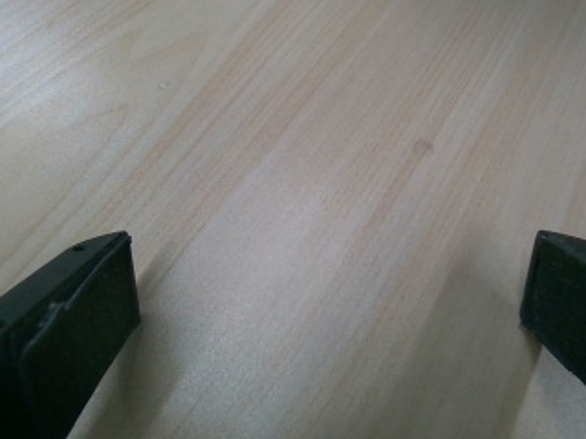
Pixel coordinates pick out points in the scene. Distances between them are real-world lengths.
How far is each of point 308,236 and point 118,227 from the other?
0.05m

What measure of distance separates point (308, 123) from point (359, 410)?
0.270 ft

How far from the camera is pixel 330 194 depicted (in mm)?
113

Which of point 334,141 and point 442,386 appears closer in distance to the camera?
point 442,386

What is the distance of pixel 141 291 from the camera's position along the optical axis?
10.0 centimetres

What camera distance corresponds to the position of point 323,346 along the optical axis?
3.72 inches

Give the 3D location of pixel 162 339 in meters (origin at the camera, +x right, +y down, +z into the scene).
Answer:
(-0.031, 0.029, 0.095)

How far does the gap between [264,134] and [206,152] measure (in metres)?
0.02

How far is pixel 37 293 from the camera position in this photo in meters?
0.06

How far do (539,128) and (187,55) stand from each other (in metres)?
0.12

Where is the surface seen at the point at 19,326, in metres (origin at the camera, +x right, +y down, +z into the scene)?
(-0.038, 0.015, 0.053)

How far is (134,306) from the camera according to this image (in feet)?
0.28

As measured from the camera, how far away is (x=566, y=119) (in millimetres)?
127

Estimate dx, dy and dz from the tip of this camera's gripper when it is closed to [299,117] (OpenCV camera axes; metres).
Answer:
(-0.007, -0.039, 0.013)

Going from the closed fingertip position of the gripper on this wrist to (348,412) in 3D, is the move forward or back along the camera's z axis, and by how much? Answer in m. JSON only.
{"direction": "back", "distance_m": 0.024}

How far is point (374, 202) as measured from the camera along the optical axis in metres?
0.11

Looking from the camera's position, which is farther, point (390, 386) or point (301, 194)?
point (301, 194)

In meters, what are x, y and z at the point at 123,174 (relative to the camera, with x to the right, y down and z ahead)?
(-0.050, -0.013, 0.115)

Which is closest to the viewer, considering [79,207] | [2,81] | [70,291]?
[70,291]

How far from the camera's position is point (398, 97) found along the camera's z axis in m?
0.13

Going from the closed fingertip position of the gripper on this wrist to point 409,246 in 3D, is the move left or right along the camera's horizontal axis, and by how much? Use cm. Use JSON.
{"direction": "right", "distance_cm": 2.2}

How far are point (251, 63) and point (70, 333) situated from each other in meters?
0.11

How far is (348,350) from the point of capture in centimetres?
9.4

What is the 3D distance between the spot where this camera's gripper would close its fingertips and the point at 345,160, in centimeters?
2.6

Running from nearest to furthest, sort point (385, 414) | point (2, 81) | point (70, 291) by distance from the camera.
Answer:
point (70, 291)
point (385, 414)
point (2, 81)

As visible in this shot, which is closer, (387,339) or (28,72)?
(387,339)

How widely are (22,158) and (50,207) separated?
2.1 cm
